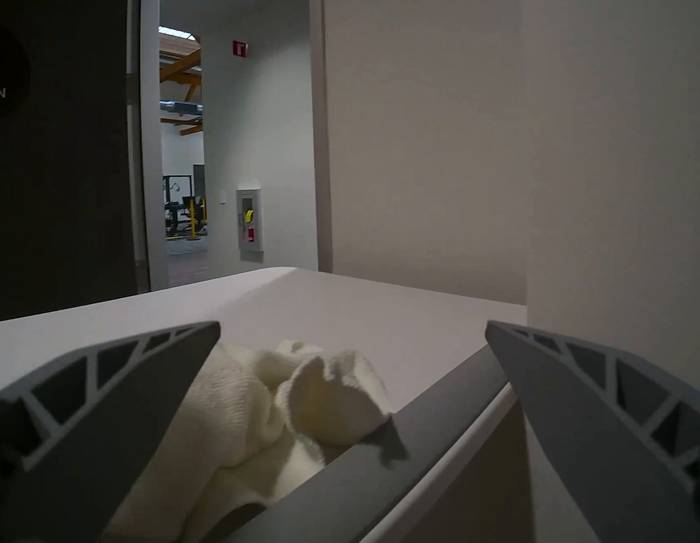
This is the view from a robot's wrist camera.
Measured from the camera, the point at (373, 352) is 0.347 metres away.
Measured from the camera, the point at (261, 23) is 3.099 metres away.
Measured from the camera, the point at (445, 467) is 0.215 metres away.
